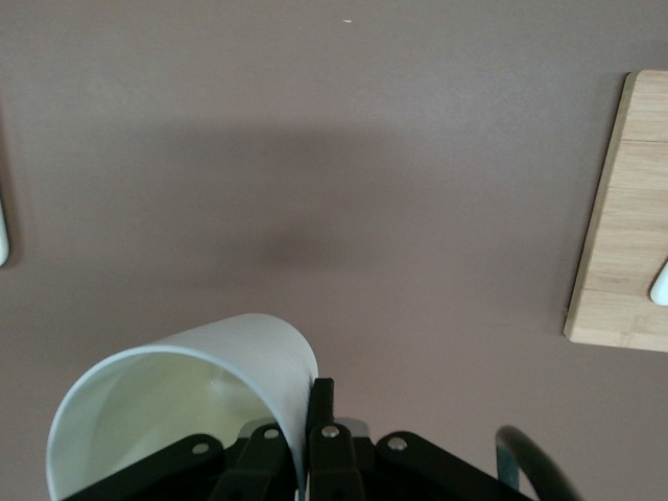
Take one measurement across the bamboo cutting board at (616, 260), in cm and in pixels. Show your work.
Real size ≈ 20.4 cm
Endpoints: (616, 119), (616, 346)
Size in pixels = 346 - 119 = 227 px
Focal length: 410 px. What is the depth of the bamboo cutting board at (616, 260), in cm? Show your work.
Depth = focal length × real size / size in pixels = 410 × 20.4 / 227 = 36.8 cm
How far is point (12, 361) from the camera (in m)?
0.480
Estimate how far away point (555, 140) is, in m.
0.340
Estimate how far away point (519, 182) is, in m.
0.353
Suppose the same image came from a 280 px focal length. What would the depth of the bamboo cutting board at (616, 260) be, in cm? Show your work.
Depth = focal length × real size / size in pixels = 280 × 20.4 / 227 = 25.2 cm
